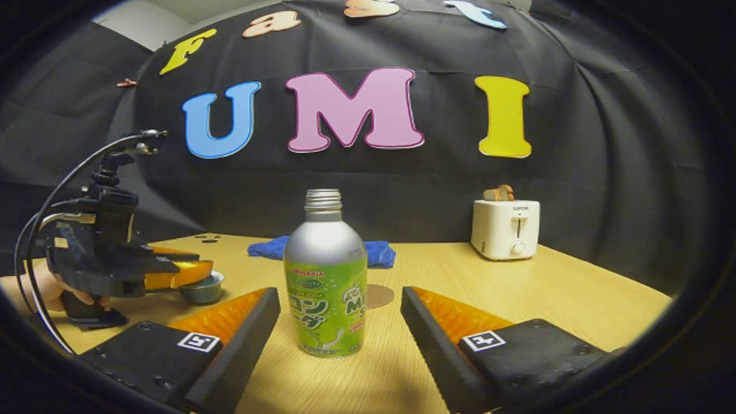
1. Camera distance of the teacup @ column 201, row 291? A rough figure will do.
It's 25 centimetres away.
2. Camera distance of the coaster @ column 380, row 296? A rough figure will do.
It's 36 centimetres away.
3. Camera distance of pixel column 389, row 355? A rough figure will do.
It's 20 centimetres away.
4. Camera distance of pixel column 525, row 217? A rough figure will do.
It's 42 centimetres away.
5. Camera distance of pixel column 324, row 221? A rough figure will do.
It's 18 centimetres away.
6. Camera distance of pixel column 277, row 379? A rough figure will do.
It's 15 centimetres away.
